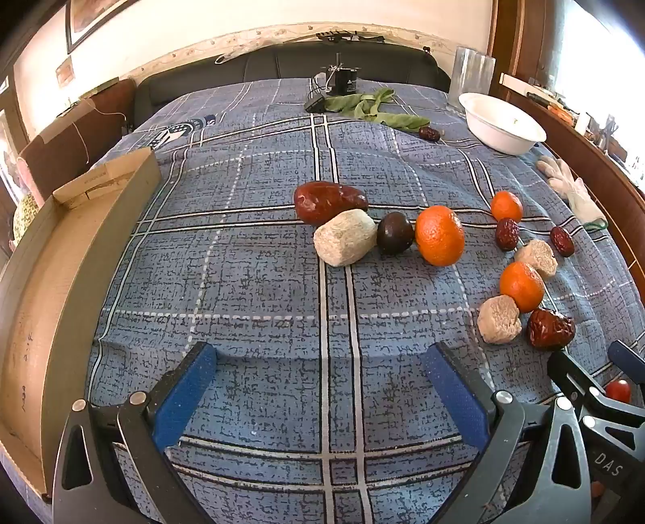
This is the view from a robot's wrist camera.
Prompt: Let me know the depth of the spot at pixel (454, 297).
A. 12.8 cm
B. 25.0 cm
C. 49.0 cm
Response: A.

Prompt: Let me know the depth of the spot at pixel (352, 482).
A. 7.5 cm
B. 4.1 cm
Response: A.

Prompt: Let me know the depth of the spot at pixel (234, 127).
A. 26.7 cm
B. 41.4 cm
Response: A.

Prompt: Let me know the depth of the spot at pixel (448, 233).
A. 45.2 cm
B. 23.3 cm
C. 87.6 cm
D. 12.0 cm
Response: D.

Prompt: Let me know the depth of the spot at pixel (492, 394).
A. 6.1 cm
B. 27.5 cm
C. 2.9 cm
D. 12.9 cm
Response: A.

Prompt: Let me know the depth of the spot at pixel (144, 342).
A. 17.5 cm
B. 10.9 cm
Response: B.

